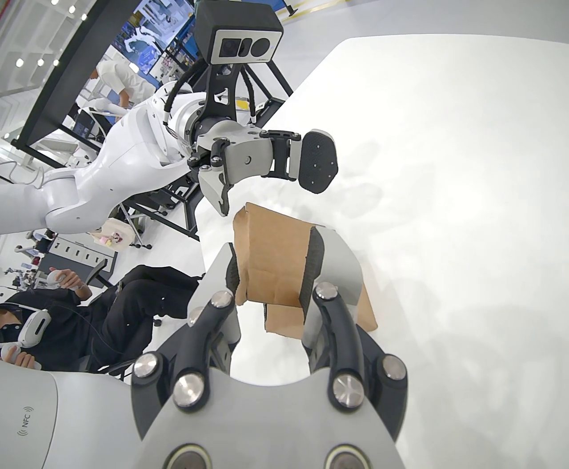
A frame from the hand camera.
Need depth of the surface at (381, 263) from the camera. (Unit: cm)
23.9 cm
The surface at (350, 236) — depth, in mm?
278 mm
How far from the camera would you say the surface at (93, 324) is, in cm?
88.1 cm
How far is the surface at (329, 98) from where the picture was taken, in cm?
42.1 cm
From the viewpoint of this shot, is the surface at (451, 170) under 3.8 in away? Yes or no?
no
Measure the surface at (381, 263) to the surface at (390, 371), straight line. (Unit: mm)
190 mm
